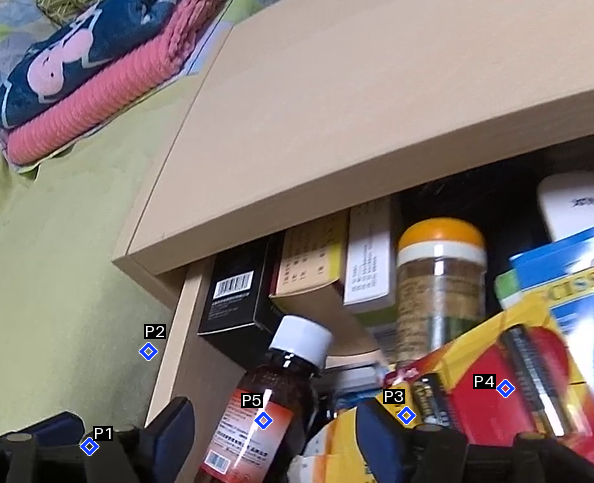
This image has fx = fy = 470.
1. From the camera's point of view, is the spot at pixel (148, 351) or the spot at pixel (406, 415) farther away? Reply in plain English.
From the camera's viewpoint, the farther of the spot at pixel (406, 415) and the spot at pixel (148, 351) is the spot at pixel (148, 351).
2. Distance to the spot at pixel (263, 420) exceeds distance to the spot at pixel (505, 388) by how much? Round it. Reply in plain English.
Seen from the camera, the spot at pixel (263, 420) lies further off than the spot at pixel (505, 388) by about 4cm.
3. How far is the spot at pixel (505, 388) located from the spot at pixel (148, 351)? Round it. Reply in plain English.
Between the spot at pixel (505, 388) and the spot at pixel (148, 351), the distance is 37cm.
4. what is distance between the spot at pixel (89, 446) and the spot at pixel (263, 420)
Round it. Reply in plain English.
The vector from the spot at pixel (89, 446) to the spot at pixel (263, 420) has a length of 13cm.
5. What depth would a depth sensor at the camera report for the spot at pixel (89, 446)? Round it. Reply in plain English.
Looking through the camera, the spot at pixel (89, 446) is about 8cm away.
